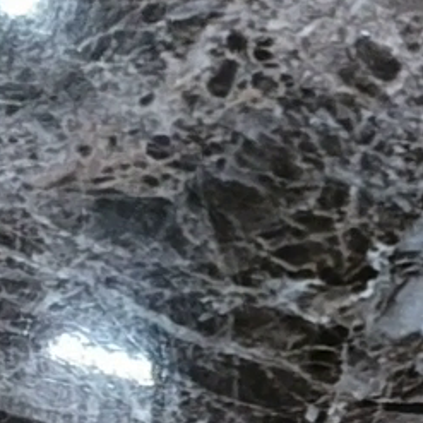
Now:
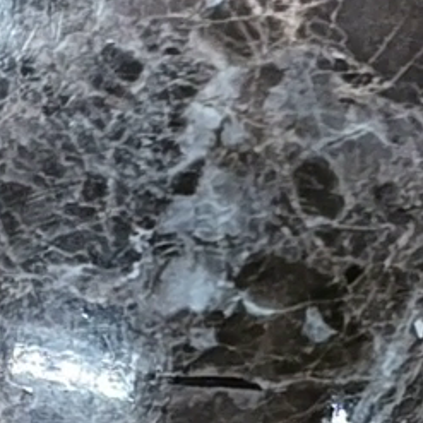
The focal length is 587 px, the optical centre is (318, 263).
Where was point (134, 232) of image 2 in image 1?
[373, 247]
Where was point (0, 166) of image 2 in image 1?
[218, 162]
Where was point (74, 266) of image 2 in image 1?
[298, 281]
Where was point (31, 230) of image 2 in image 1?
[250, 238]
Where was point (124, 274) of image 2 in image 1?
[355, 293]
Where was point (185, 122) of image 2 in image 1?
out of view
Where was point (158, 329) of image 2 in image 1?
[383, 353]
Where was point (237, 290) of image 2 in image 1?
out of view
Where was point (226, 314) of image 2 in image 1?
out of view
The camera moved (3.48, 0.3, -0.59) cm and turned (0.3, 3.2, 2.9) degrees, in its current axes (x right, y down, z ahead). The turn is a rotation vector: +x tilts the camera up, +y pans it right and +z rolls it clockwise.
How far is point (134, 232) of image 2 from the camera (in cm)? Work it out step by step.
Match in image 1: (373, 247)
Lens distortion: too large to triangulate
Estimated depth ≈ 9.7 cm
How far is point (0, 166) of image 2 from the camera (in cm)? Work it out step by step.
Match in image 1: (218, 162)
Lens distortion: too large to triangulate
Estimated depth ≈ 9.1 cm
